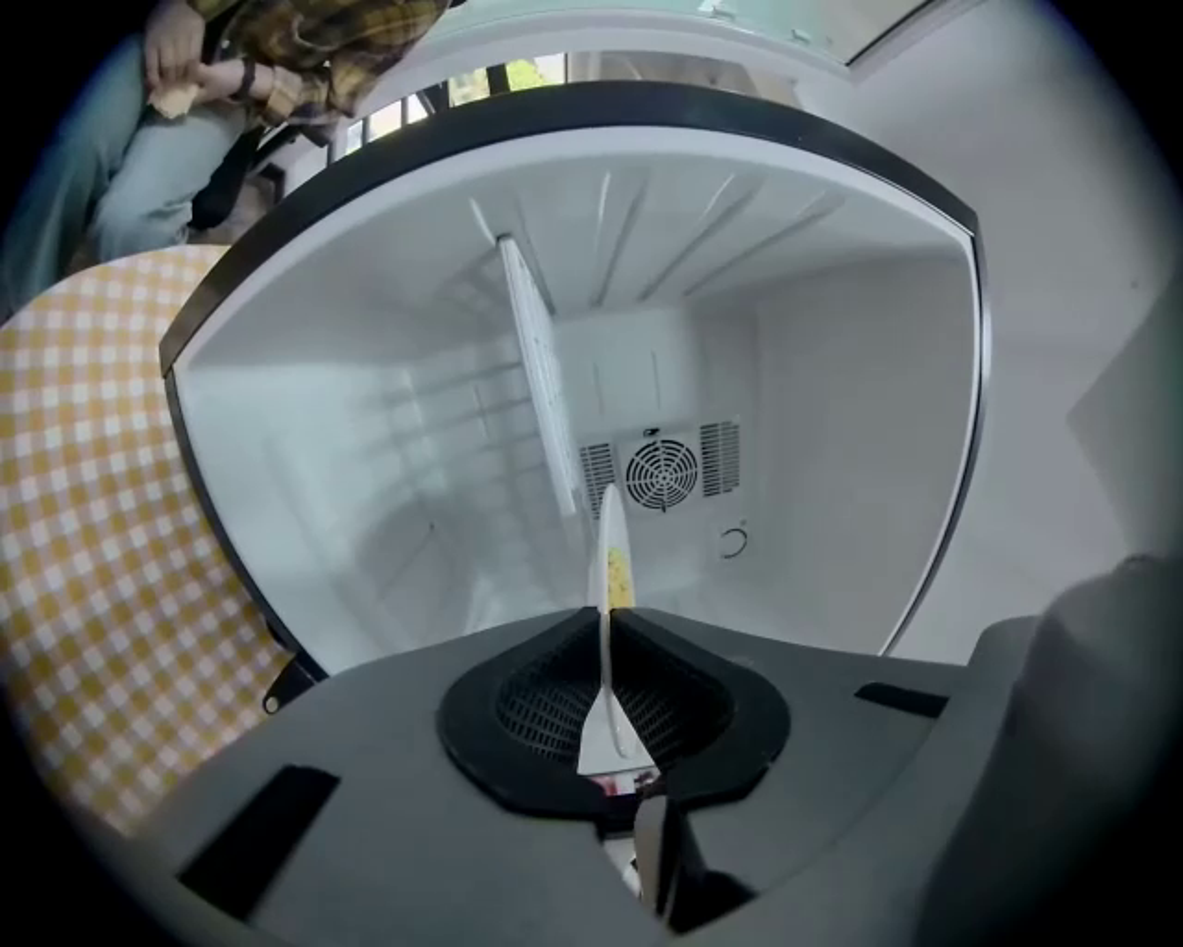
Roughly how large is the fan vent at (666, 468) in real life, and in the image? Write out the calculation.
Physical span ≈ 8.2 cm
Opposite edges: (635, 500), (687, 448)
Span in the image = √((687 − 635)² + (500 − 448)²) = 74 px
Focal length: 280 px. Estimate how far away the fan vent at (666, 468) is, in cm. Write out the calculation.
Distance from the camera = focal length × physical span / span in the image = 280 × 8.2 / 74 = 31.0 cm
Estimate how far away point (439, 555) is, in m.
0.272
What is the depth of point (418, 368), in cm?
24.3
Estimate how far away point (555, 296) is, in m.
0.173
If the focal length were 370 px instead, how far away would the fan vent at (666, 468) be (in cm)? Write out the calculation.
Distance from the camera = focal length × physical span / span in the image = 370 × 8.2 / 74 = 41.0 cm
